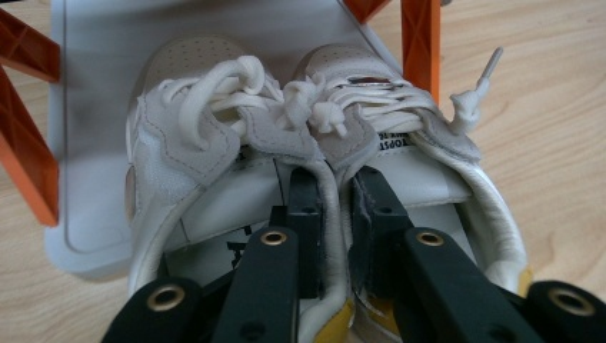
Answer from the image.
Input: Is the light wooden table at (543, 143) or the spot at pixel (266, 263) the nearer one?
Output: spot at pixel (266, 263)
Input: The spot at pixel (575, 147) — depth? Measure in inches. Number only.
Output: 8.7
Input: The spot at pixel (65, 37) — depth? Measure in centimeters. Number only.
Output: 23.8
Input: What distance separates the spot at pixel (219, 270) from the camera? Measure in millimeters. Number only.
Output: 97
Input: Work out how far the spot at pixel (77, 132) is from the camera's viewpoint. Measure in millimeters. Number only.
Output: 195
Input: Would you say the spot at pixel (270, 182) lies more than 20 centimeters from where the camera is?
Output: no
